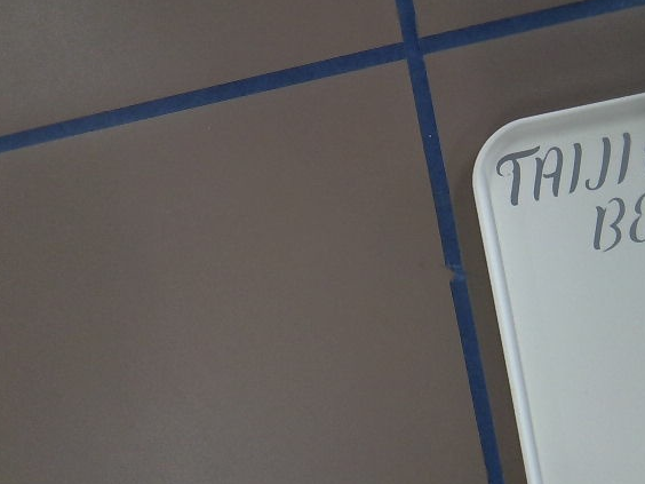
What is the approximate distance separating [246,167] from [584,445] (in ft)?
0.886

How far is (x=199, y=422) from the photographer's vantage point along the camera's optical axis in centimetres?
34.6

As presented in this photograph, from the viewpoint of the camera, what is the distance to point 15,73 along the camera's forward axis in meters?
0.340

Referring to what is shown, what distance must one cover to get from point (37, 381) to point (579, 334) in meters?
0.348

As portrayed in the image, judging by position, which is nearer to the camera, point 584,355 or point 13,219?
point 584,355

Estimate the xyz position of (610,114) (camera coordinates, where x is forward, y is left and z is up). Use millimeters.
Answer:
(304, -166, 74)

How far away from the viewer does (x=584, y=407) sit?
0.318 meters

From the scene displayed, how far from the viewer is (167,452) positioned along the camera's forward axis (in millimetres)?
350

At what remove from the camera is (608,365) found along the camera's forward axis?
315 millimetres

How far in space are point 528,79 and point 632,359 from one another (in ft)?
0.588

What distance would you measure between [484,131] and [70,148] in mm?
256

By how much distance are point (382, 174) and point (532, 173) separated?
8.8 cm

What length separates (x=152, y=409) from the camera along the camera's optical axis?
1.144 feet

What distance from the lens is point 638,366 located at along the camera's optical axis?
0.313 meters

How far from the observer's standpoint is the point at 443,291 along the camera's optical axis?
32.4 centimetres

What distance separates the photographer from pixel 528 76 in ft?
1.016

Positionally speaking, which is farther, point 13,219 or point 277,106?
point 13,219

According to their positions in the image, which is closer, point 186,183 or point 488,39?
point 488,39

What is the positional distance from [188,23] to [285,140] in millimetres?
91

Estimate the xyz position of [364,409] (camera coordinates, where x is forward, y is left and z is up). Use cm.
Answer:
(33.5, -2.6, -10.6)

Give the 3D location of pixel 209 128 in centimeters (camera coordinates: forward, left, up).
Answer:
(33.1, 6.9, 6.9)
